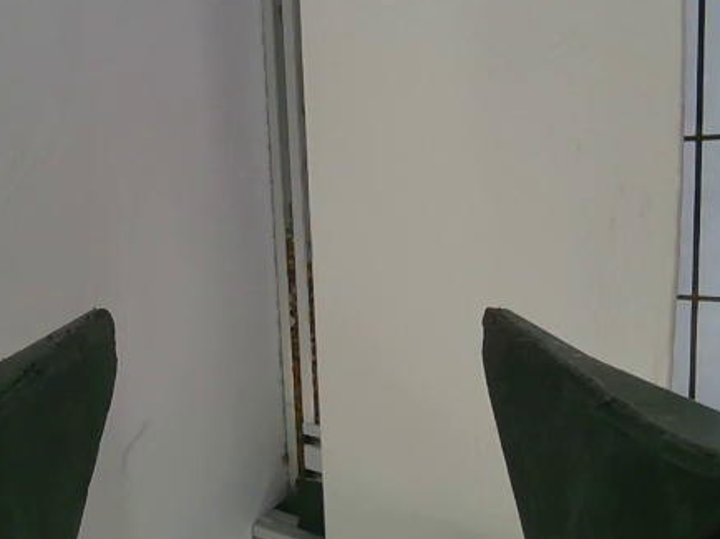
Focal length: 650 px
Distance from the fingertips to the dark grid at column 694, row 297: 28 cm.
